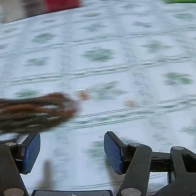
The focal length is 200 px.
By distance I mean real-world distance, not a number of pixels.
Length of the straight line joining the spot at pixel <116, 35> and the spot at pixel <114, 27>? Roughly is fine.
3 centimetres
Looking at this photo, what's the depth of the spot at pixel <88, 159>?
[A] 18 centimetres [B] 39 centimetres
[A] 18 centimetres
Say the depth of the spot at pixel <34, 100>.
[A] 23 centimetres [B] 35 centimetres [C] 53 centimetres [D] 81 centimetres
[A] 23 centimetres
Find the real distance, not the image one, between the spot at pixel <34, 100> and the spot at pixel <88, 159>.
[A] 3 centimetres [B] 10 centimetres [C] 7 centimetres [D] 5 centimetres
[B] 10 centimetres
